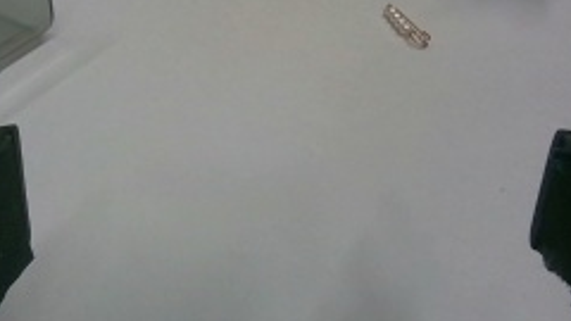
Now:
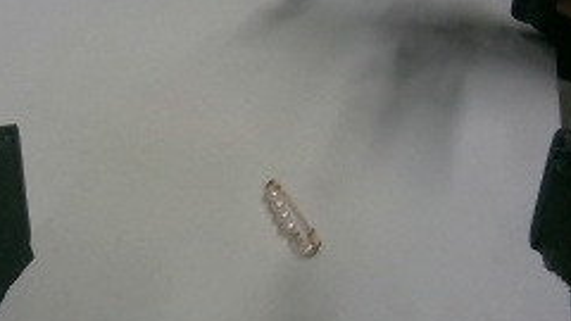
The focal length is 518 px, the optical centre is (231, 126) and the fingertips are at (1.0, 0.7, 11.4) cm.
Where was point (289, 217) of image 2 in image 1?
[405, 23]
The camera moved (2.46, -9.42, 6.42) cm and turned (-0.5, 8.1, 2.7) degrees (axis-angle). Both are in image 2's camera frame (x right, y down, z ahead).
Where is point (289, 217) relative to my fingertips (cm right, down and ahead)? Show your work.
Same point in image 1: (405, 23)
Lens distortion: small
With the camera's turn undone = (405, 23) rotated by (0.5, -8.1, -2.7) degrees = (322, 16)
Disparity in y = 16 − 217 = -201 px
Pixels from centre = 16 − 126 = -110 px
Depth = (focal length × move down − pixels from centre × move ahead) / disparity = (518 × (-9.42) − (-110) × 6.42) / (-201) = (-4879.56 − (-706.2)) / (-201) = -4173.36 / (-201) = 20.8 cm
Right of the camera = (x − centre x) × depth / focal length = (289 − 231) × 20.8 / 518 = 2.3 cm
Down from the camera = (y − centre y) × depth / focal length = (217 − 126) × 20.8 / 518 = 3.7 cm
From the fingertips = (right, down, depth) − fingertips = (2.3, 3.7, 20.8) − (1.0, 0.7, 11.4) = (1.3, 3.0, 9.4) cm
Would closing now pinch that exact spot? no
